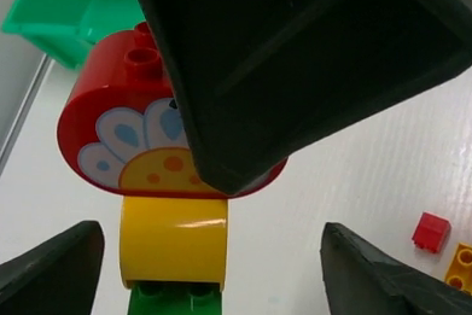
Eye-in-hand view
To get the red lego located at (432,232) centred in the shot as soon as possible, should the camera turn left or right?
right

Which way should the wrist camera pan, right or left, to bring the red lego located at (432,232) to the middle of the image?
right

